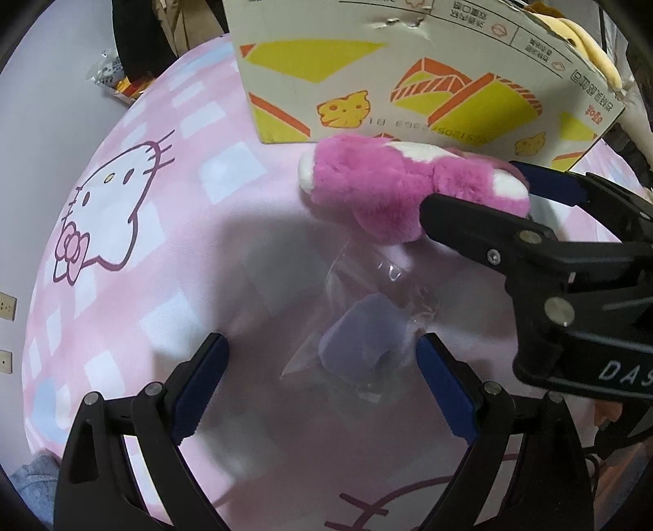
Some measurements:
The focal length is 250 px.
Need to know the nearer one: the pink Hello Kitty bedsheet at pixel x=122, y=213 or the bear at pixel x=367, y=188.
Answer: Between the pink Hello Kitty bedsheet at pixel x=122, y=213 and the bear at pixel x=367, y=188, the one closer to the camera is the bear.
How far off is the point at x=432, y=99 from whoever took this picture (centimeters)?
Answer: The point at x=432, y=99 is at a depth of 9.9 cm.
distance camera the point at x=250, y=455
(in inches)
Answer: The point at x=250, y=455 sits 3.7 in from the camera.
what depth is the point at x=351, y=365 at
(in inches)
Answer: The point at x=351, y=365 has a depth from the camera of 4.2 in.
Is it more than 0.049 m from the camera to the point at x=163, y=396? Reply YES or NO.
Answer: YES
